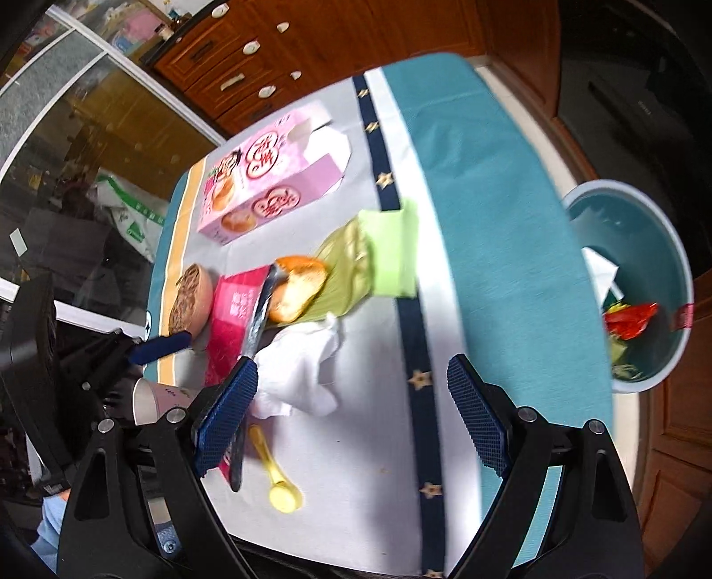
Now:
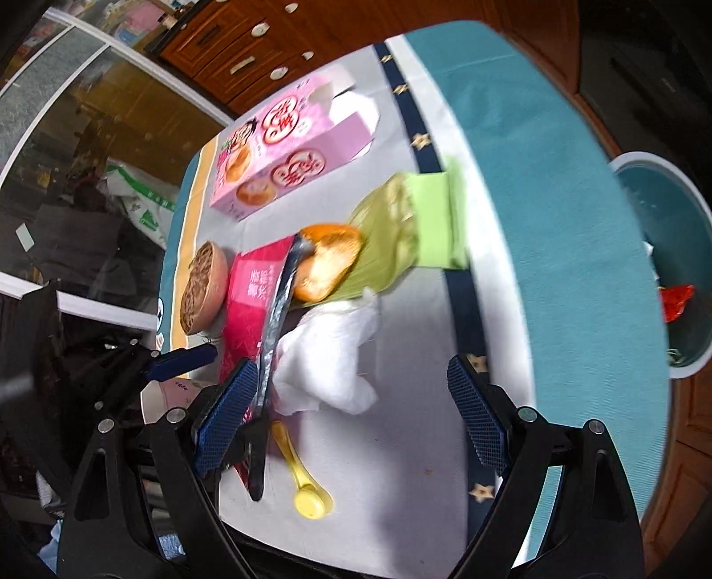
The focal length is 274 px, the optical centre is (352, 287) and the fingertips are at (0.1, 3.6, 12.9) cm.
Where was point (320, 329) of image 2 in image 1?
[290, 346]
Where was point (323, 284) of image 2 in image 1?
[294, 308]
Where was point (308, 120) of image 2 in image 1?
[286, 158]
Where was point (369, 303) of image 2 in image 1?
[329, 325]
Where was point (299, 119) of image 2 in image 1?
[278, 156]
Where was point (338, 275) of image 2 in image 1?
[307, 301]
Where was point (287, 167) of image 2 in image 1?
[267, 200]
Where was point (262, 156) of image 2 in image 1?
[245, 189]
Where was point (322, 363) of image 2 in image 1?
[292, 374]
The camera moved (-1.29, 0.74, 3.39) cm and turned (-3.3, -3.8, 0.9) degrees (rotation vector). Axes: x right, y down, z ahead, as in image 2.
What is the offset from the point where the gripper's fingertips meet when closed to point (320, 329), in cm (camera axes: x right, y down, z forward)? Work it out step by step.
Same point in image 1: (290, 346)
Lens distortion: too large to triangulate
Depth ≈ 15.5 cm
Right of the camera = (x - centre x) · depth / focal length = (320 - 352) · 15.5 / 274 = -1.8 cm
Down from the camera = (y - centre y) · depth / focal length = (329 - 287) · 15.5 / 274 = 2.4 cm
From the fingertips = (right, down, depth) - fingertips = (-1.8, 2.4, 15.5) - (0.1, 3.6, 12.9) = (-1.9, -1.2, 2.6) cm
Would the fingertips close on that exact spot? no
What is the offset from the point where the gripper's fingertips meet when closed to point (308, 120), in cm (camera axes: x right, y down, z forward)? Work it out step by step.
Same point in image 1: (286, 158)
Lens distortion: too large to triangulate
Depth ≈ 21.1 cm
Right of the camera ≈ -3.9 cm
Down from the camera ≈ -14.9 cm
From the fingertips = (right, down, depth) - fingertips = (-3.9, -14.9, 21.1) - (0.1, 3.6, 12.9) = (-4.0, -18.5, 8.2) cm
Would the fingertips close on that exact spot? no
